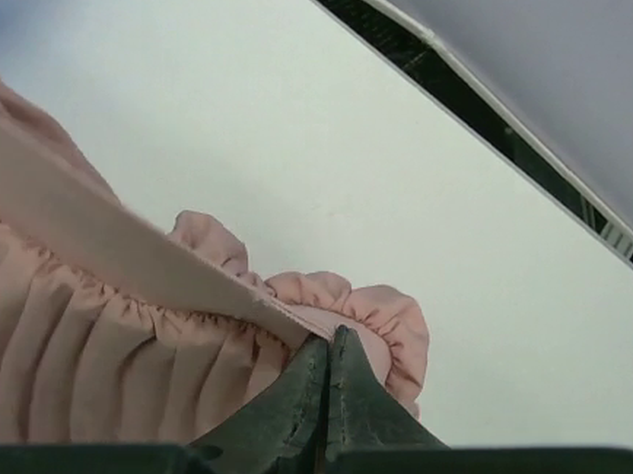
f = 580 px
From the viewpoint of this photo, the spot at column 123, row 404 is 18 cm away.
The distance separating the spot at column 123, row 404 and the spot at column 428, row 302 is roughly 43 cm.
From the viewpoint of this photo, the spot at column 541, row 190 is 65 cm away.
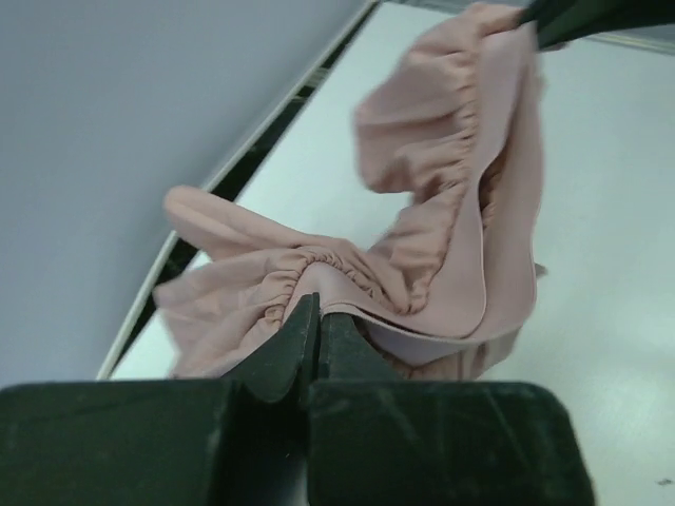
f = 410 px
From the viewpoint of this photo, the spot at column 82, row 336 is 58 cm away.
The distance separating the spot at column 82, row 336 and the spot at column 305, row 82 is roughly 55 cm.
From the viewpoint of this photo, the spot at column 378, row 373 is 8 cm away.
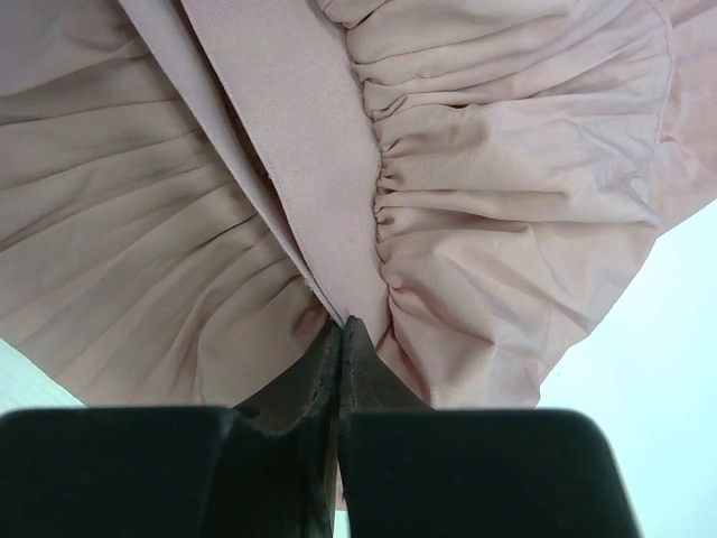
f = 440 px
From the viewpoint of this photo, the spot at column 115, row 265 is 16 cm away.
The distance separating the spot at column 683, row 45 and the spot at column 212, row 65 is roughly 21 cm.
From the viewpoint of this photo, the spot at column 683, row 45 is 20 cm away.
